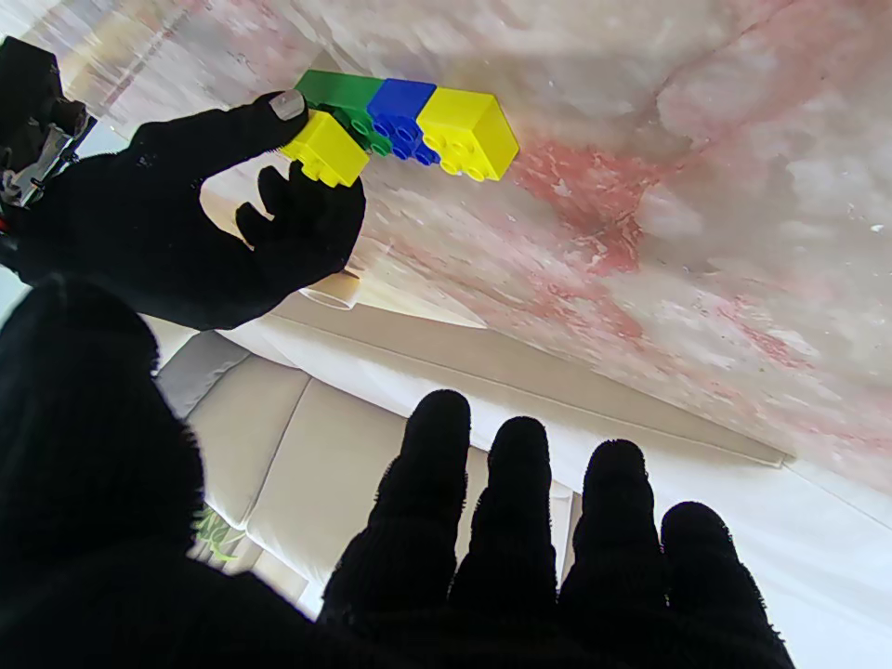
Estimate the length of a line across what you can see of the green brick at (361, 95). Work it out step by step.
True span ≈ 2.7 cm
Endpoints: (340, 122), (375, 78)
Span in pixels = √((375 - 340)² + (122 - 78)²) = 56 px
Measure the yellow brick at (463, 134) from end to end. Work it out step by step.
True span ≈ 4.2 cm
Endpoints: (421, 128), (517, 142)
Span in pixels = √((517 - 421)² + (142 - 128)²) = 97 px
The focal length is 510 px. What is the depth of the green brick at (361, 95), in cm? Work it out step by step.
Distance = focal length × true span / span in pixels = 510 × 2.7 / 56 = 24.6 cm
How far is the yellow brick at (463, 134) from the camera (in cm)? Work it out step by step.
Distance = focal length × true span / span in pixels = 510 × 4.2 / 97 = 22.1 cm
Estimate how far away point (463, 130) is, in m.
0.21
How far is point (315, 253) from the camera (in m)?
0.26
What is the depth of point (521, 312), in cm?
48.6
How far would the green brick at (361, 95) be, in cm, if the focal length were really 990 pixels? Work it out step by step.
Distance = focal length × true span / span in pixels = 990 × 2.7 / 56 = 47.7 cm
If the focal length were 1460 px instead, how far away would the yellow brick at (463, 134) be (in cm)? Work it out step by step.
Distance = focal length × true span / span in pixels = 1460 × 4.2 / 97 = 63.2 cm
